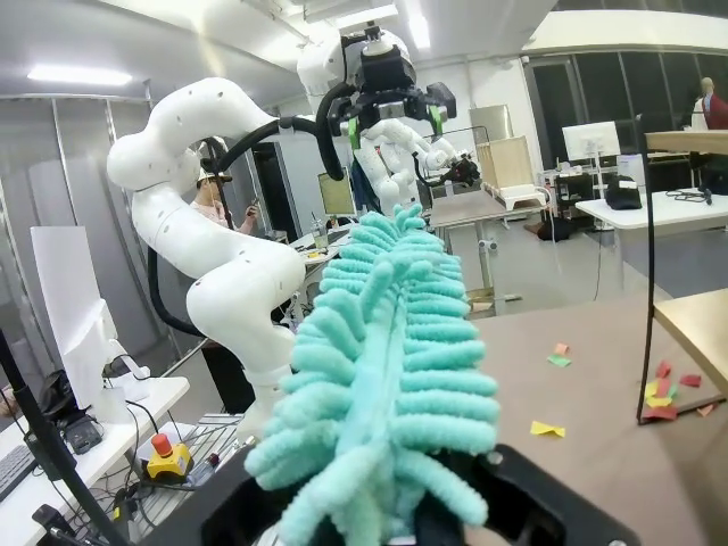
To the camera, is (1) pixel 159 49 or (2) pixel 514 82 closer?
(1) pixel 159 49

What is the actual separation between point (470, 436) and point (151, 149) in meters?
0.748

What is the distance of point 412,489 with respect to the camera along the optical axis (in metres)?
0.085

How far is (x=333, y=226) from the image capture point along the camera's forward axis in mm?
2974

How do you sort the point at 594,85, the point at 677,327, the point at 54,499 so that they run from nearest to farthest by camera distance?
the point at 677,327
the point at 54,499
the point at 594,85

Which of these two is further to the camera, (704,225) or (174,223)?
(704,225)

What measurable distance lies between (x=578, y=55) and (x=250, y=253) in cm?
634.6

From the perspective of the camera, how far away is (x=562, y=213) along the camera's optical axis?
14.318 ft

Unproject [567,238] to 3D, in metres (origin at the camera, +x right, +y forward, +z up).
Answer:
(2.327, 4.298, 0.545)

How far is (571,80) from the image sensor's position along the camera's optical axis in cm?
497.3

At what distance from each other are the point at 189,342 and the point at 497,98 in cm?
504.3

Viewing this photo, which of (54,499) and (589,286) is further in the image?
(589,286)

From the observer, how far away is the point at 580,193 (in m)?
4.297

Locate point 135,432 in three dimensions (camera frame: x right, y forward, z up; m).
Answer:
(-0.486, 0.735, -0.312)

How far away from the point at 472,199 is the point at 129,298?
3.159 m

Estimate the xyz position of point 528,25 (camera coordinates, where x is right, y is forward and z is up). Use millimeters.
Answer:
(1870, 3748, 2975)

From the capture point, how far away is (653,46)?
13.479 ft

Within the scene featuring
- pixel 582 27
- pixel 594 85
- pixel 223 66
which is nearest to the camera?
pixel 223 66

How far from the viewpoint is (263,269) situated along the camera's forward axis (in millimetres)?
665

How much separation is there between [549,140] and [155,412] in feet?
19.844

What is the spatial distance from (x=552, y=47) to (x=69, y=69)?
5704 millimetres

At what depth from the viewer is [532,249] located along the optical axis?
416.3cm

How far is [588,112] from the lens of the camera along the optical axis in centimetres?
511.9
